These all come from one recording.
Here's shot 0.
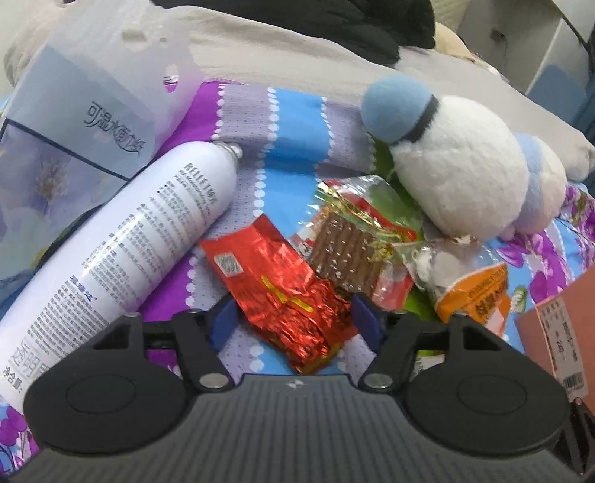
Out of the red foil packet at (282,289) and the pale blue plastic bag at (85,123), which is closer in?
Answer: The pale blue plastic bag
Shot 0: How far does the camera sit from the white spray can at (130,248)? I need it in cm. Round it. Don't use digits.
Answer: Twelve centimetres
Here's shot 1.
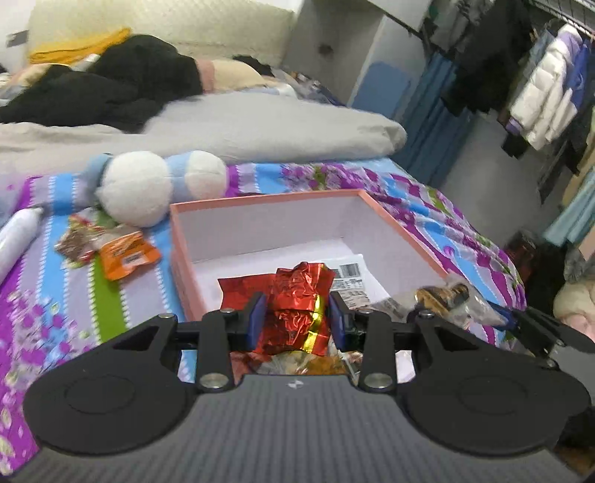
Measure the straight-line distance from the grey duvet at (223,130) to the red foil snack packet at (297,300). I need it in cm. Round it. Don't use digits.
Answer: Sixty-one centimetres
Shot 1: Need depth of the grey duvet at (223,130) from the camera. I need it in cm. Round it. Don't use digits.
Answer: Sixty-five centimetres
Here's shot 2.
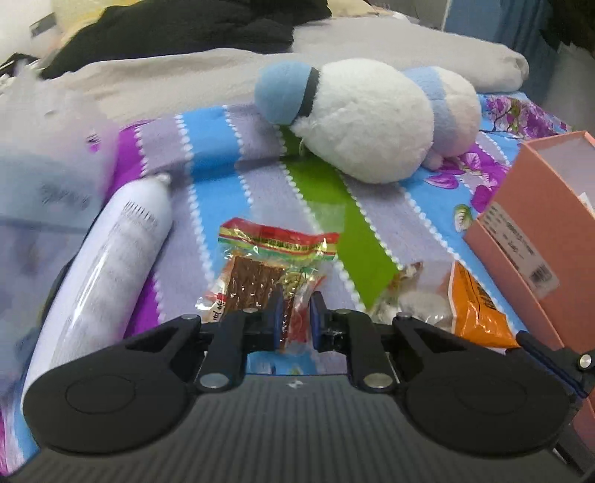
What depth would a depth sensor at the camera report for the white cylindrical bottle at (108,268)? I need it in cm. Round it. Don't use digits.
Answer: Fifteen centimetres
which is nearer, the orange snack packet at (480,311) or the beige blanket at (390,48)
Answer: The orange snack packet
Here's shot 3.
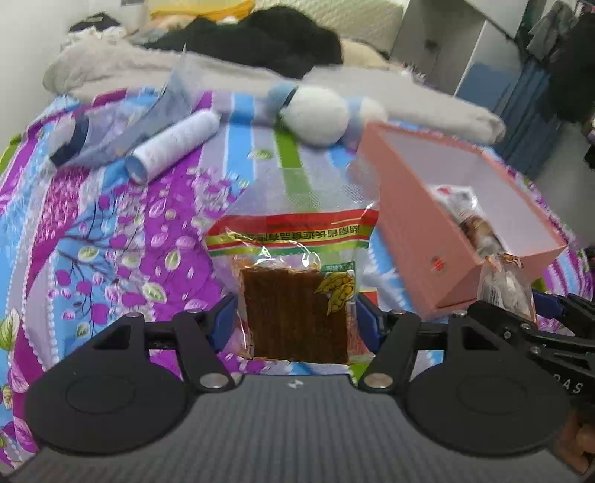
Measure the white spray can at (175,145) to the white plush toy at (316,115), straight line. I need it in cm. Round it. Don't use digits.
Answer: Twenty-seven centimetres
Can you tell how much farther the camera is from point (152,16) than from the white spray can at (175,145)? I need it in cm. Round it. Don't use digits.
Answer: Seventy-one centimetres
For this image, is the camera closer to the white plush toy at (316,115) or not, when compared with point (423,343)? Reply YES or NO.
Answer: NO
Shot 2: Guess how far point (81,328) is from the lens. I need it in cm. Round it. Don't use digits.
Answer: Twelve centimetres
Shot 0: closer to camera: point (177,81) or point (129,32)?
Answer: Point (129,32)
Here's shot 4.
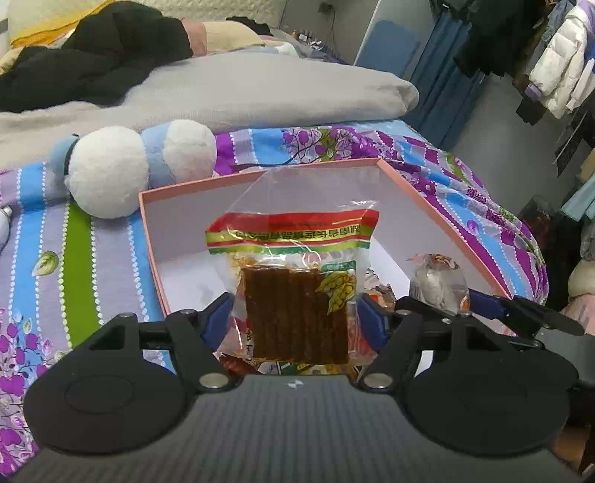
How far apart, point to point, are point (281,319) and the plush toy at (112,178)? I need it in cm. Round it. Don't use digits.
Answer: Thirty centimetres
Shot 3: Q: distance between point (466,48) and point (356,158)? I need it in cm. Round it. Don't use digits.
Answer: One hundred ninety-eight centimetres
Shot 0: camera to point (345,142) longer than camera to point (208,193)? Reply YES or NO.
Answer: YES
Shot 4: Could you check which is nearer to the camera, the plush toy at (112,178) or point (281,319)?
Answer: Point (281,319)
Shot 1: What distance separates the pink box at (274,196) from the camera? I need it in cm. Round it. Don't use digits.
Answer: Forty centimetres
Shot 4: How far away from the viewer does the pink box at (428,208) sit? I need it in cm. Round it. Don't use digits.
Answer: Thirty-five centimetres
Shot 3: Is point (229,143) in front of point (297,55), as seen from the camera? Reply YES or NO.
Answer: YES
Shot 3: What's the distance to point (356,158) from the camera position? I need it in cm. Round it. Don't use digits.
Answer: Forty-eight centimetres
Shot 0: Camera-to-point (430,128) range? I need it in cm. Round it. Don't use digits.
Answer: Nineteen centimetres
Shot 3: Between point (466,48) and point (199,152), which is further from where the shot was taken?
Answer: Point (466,48)
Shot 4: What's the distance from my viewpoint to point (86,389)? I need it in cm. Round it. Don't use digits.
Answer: Four centimetres
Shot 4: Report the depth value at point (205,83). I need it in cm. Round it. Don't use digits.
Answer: Fifty-six centimetres
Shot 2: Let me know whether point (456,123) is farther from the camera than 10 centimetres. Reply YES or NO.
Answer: YES
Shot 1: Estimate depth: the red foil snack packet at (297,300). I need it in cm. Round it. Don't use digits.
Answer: Fourteen centimetres
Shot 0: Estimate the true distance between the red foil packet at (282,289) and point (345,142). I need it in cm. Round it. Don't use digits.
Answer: Fourteen centimetres
